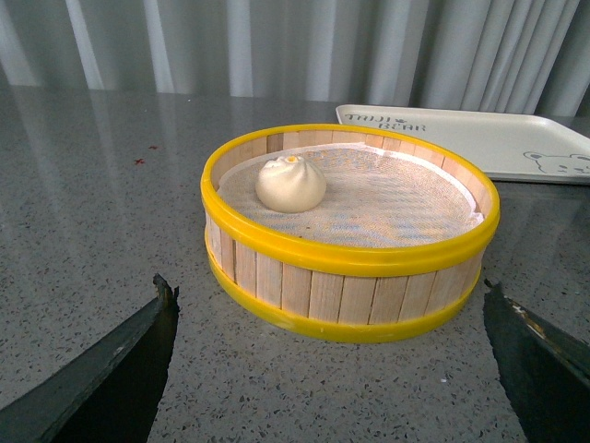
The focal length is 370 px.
Question: please estimate depth for the spot at (299,355)
Tell me briefly.
Answer: Depth: 0.215 m.

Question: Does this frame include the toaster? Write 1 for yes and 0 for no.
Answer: 0

Question: Locate the yellow-rimmed wooden steamer basket with one point.
Answer: (350,268)

Question: At which pixel can you see the small white bun, and how far away, in meters?
Answer: (290,183), 0.287 m

